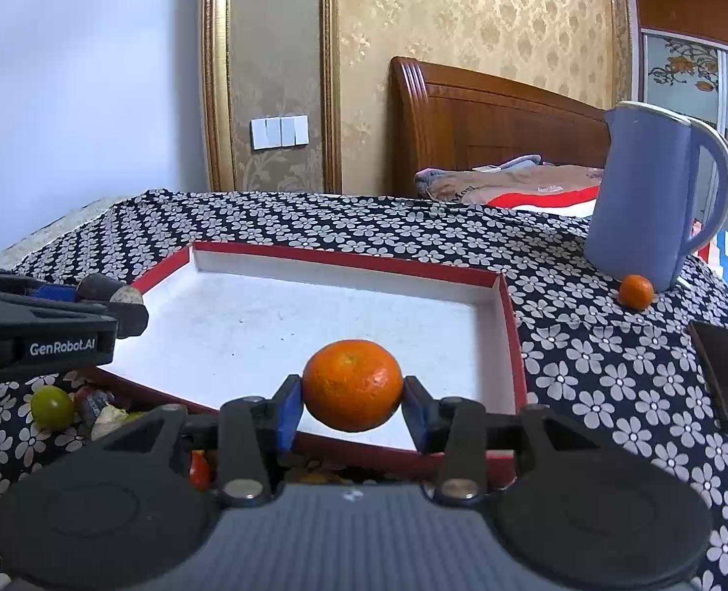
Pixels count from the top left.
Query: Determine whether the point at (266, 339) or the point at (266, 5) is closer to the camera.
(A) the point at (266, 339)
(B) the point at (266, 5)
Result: (A) the point at (266, 339)
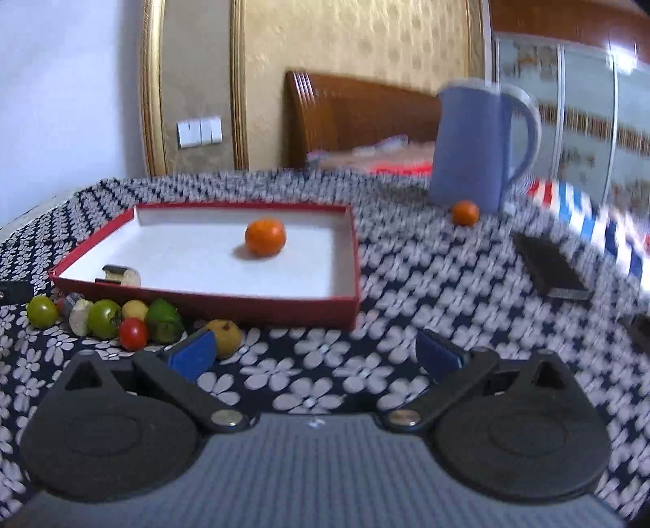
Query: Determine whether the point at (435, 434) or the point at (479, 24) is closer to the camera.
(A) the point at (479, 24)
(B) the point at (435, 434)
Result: (B) the point at (435, 434)
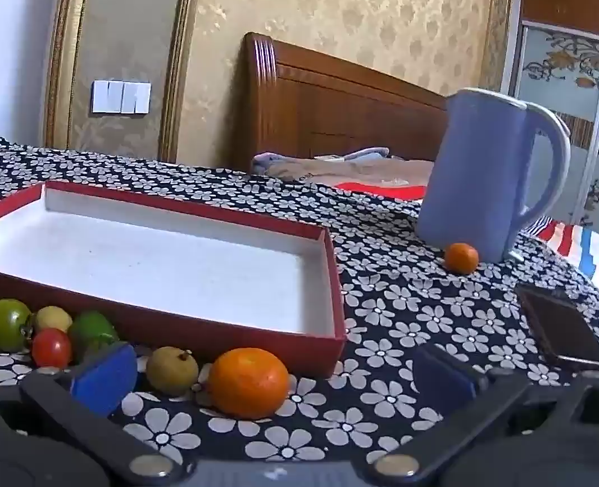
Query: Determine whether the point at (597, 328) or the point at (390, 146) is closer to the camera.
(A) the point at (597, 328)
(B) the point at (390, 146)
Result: (A) the point at (597, 328)
